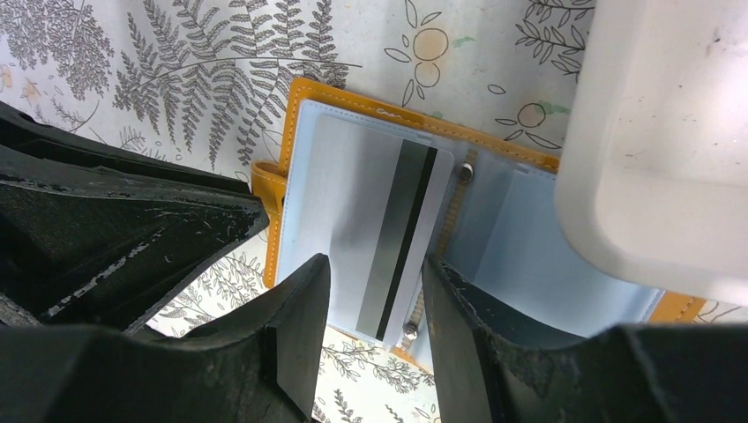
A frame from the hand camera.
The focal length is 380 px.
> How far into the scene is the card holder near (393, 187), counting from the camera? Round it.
6 in
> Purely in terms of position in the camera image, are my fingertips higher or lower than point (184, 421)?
higher
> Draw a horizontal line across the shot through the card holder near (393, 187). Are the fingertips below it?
yes
